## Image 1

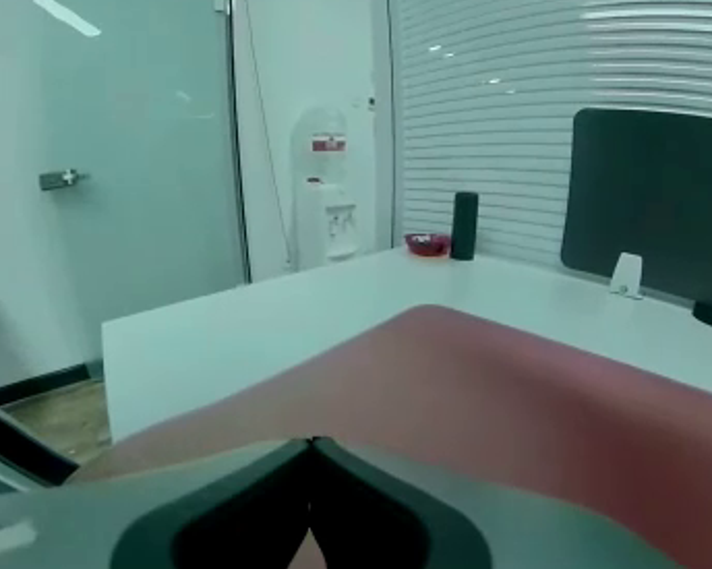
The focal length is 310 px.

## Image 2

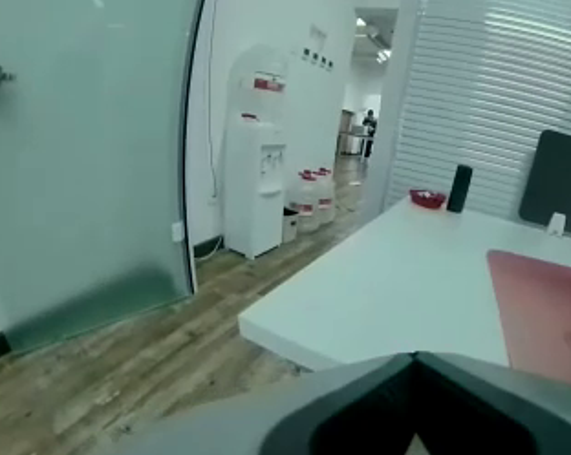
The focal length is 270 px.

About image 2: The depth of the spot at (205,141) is 1674 mm.
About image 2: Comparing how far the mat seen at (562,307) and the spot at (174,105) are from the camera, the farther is the spot at (174,105).
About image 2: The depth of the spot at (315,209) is 2362 mm.
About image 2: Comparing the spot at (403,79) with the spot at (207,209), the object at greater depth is the spot at (207,209).
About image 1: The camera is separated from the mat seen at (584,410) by 183 mm.
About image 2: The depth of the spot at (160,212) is 1296 mm.
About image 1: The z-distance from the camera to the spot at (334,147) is 1720 mm.
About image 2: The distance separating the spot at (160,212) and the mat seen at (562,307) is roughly 1405 mm.
